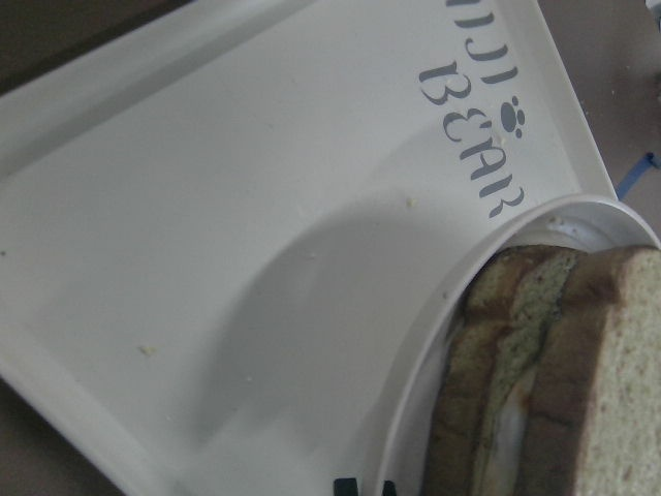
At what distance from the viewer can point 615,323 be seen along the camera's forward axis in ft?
0.461

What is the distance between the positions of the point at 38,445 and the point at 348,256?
0.373 feet

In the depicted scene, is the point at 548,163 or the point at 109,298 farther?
the point at 548,163

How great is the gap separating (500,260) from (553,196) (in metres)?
0.116

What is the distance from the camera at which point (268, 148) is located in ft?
0.546

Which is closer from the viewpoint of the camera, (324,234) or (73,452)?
(73,452)

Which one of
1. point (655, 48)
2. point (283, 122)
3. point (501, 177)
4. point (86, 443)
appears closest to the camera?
point (86, 443)

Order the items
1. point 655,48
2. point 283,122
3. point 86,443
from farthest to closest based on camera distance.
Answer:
point 655,48 > point 283,122 > point 86,443

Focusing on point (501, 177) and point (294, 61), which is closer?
point (294, 61)

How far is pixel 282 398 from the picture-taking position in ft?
0.549

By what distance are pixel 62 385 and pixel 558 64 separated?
27.1 cm

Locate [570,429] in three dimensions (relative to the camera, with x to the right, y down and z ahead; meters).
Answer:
(0.065, 0.049, 0.131)

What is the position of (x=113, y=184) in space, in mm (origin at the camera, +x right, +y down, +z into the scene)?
(-63, -19, 139)

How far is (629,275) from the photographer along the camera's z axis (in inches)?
5.73

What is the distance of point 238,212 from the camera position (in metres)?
0.160

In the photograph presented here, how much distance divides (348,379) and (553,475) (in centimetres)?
7.6

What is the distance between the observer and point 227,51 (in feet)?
0.520

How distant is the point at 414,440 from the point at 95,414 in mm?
99

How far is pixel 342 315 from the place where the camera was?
0.597ft

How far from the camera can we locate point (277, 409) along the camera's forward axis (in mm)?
166

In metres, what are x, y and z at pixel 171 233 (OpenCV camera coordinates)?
(-0.049, -0.005, 0.148)

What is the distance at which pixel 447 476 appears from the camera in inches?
6.00

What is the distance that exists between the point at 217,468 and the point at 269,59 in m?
0.138
